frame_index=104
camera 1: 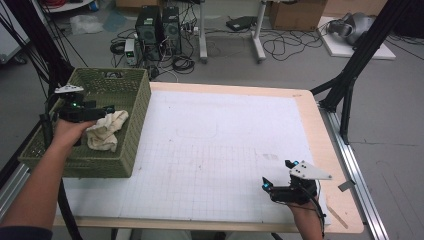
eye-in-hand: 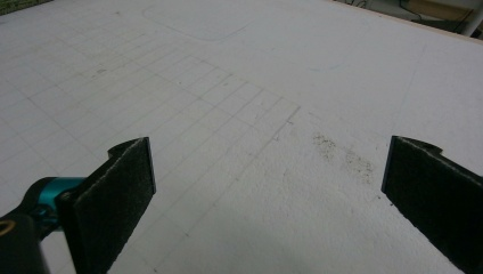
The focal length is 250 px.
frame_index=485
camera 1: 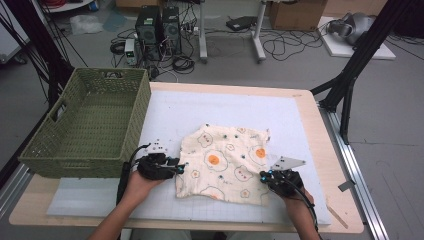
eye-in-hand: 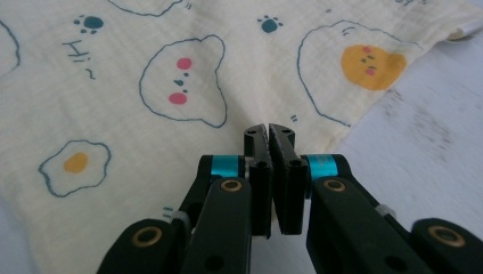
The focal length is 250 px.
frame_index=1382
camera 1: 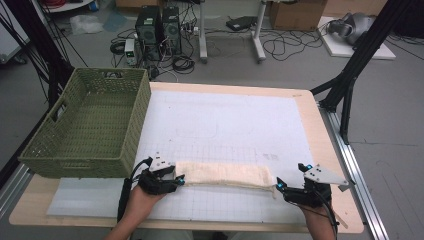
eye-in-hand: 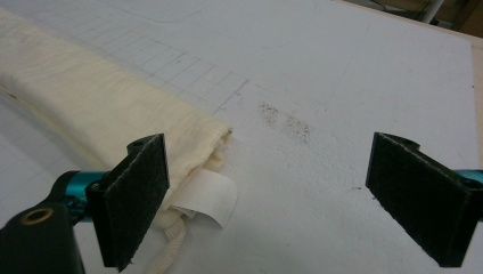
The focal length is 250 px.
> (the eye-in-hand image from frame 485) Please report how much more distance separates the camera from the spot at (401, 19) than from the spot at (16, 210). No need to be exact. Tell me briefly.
About 6cm further away.
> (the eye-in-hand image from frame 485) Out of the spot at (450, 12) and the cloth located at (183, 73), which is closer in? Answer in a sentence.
The cloth located at (183, 73) is the nearer one.
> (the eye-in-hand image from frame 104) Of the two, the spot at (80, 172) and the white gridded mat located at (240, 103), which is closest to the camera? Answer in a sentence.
The spot at (80, 172) is closer to the camera.
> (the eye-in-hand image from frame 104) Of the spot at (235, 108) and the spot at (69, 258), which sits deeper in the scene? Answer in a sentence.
My answer is the spot at (235, 108).
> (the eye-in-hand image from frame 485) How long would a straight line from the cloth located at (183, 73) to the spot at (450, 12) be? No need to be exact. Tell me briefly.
roughly 18cm
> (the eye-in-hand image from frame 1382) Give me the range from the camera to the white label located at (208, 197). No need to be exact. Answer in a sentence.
The camera is 15cm from the white label located at (208, 197).
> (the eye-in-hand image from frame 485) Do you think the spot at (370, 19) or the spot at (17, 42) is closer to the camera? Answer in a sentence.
The nearer one is the spot at (17, 42).
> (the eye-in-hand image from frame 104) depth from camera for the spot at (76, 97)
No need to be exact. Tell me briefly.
22cm.
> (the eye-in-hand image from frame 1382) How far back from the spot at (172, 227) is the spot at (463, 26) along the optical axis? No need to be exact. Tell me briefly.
Just about 158cm.
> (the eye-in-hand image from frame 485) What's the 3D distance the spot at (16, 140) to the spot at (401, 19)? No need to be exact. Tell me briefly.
About 23cm apart.
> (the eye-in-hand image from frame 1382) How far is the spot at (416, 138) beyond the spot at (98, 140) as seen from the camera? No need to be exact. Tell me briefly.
Around 4cm deeper.
